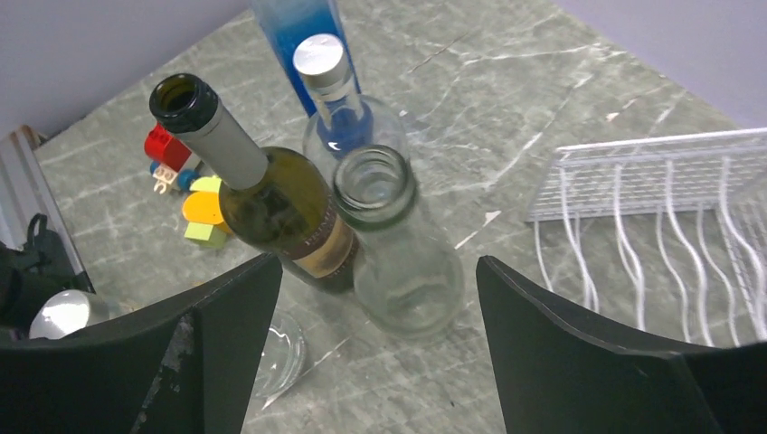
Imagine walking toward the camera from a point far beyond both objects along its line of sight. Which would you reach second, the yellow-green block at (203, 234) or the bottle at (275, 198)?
the bottle
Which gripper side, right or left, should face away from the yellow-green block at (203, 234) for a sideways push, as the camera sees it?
right
